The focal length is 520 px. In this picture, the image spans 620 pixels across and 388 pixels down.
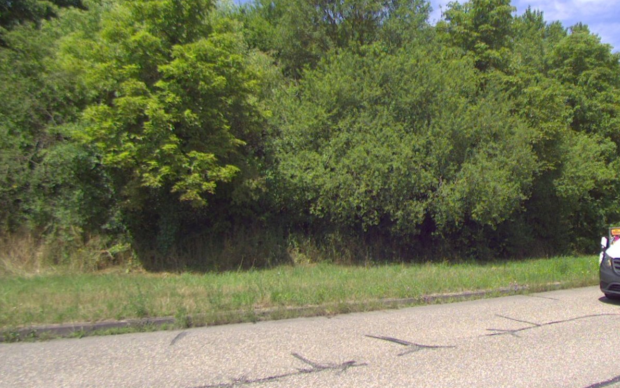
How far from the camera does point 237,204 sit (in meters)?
14.9

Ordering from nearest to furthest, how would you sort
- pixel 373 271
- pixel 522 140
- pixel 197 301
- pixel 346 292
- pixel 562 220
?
pixel 197 301 → pixel 346 292 → pixel 373 271 → pixel 522 140 → pixel 562 220

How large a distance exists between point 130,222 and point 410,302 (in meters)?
7.97

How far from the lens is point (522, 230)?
1860cm

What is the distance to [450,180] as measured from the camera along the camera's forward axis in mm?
13975

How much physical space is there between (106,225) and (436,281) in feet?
27.5

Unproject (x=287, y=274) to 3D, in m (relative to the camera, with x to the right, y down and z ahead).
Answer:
(-0.45, 1.62, 10.88)

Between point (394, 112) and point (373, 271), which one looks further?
point (394, 112)

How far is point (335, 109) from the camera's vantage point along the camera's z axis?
1477cm

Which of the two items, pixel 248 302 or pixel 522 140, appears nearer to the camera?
pixel 248 302

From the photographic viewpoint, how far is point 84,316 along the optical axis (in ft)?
22.9

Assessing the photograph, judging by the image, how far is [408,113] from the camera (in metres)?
15.6

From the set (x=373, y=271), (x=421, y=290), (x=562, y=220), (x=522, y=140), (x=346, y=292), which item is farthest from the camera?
(x=562, y=220)

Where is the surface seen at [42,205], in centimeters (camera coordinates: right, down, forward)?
(-623, 27, 1312)

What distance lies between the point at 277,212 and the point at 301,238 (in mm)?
1306

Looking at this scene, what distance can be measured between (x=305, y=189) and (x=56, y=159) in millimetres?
6305

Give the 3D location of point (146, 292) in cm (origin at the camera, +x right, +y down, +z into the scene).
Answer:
(-249, 148, 832)

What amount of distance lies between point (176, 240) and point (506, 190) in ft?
30.7

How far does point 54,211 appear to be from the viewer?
1356 cm

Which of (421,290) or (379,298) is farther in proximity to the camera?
(421,290)

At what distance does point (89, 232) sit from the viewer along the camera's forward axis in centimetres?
1367

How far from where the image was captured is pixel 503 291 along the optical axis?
9768 millimetres

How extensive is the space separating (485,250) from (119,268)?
1151 cm
